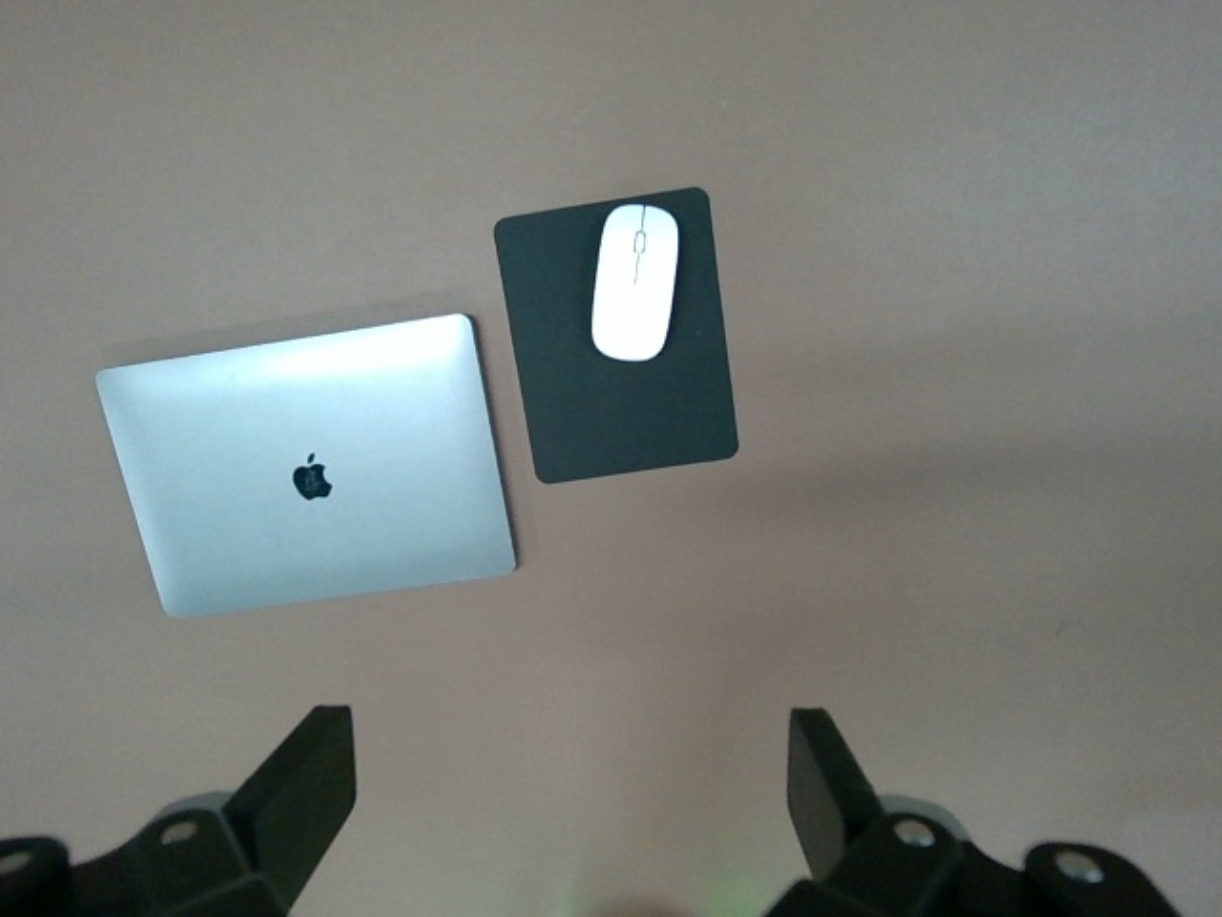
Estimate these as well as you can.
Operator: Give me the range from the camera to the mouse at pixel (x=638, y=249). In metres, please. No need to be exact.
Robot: 0.54 m
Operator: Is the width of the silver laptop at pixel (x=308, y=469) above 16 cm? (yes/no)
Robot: yes
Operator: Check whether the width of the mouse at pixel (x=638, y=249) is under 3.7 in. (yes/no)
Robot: yes
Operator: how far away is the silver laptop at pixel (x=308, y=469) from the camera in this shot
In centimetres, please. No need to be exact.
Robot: 59 cm
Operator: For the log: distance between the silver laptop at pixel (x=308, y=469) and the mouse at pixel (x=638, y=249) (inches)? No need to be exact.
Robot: 12 in
